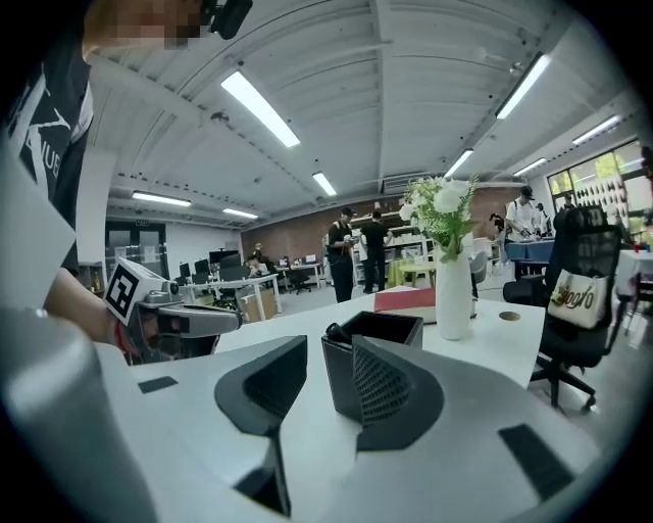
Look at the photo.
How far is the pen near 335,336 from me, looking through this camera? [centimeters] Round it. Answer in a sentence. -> Looking through the camera, the pen near 335,336 is about 16 centimeters away.
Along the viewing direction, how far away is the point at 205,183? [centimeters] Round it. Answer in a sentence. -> Along the camera's viewing axis, the point at 205,183 is 260 centimeters out.
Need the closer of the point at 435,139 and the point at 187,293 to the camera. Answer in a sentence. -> Measured from the camera, the closer of the point at 435,139 and the point at 187,293 is the point at 435,139.
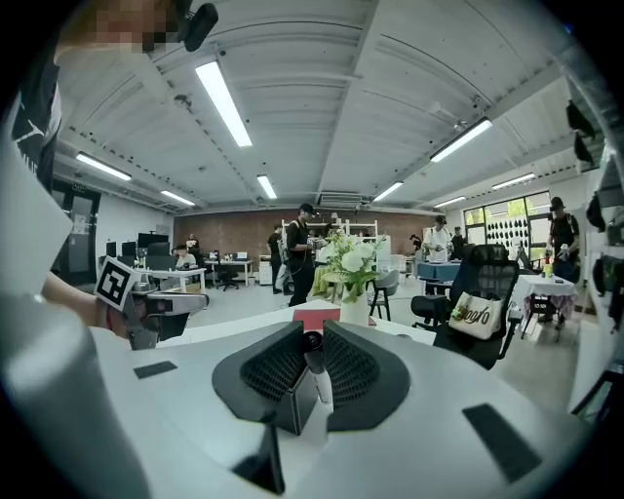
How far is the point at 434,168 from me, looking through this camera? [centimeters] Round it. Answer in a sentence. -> Looking through the camera, the point at 434,168 is about 249 centimeters away.
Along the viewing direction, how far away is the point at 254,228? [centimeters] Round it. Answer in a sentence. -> Along the camera's viewing axis, the point at 254,228 is 453 centimeters out.
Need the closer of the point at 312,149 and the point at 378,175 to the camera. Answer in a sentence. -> Measured from the camera, the closer of the point at 312,149 and the point at 378,175 is the point at 312,149.
